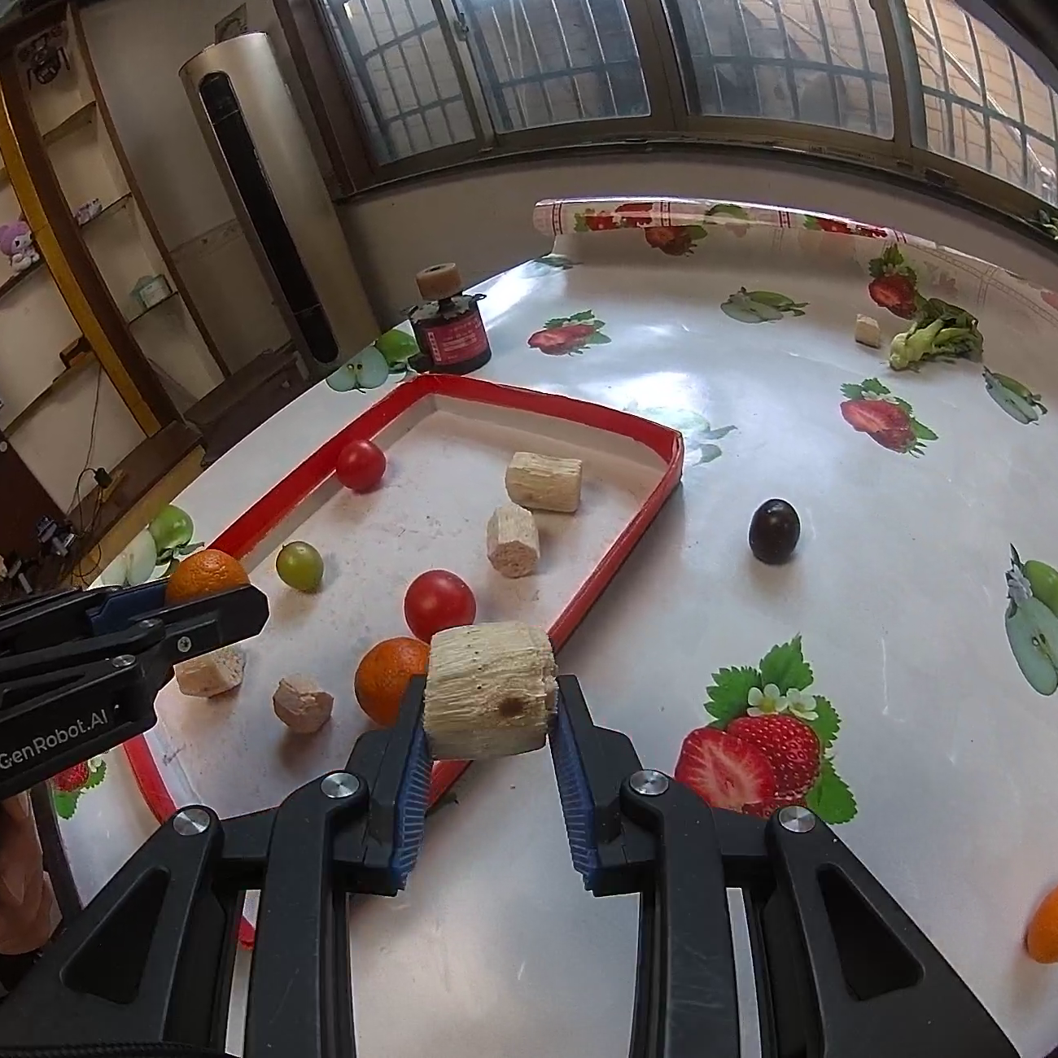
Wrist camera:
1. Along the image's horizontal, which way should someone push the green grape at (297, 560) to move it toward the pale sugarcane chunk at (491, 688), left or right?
right
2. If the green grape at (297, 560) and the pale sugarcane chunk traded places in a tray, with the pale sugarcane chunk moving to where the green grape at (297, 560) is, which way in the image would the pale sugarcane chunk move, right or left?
left
